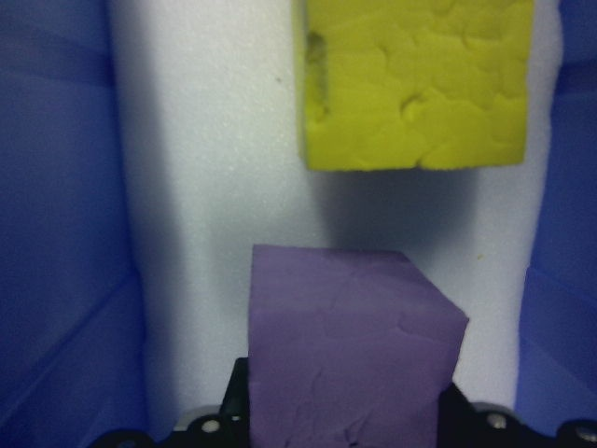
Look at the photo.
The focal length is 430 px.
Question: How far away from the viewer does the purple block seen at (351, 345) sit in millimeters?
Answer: 122

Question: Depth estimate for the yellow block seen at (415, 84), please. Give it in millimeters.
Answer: 114

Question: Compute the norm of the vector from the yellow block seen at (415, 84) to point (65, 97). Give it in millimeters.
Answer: 109

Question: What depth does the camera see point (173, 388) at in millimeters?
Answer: 196

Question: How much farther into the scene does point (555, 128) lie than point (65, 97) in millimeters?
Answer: 35

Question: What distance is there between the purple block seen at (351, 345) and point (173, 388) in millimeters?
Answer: 111

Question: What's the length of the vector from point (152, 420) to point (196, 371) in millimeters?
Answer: 34

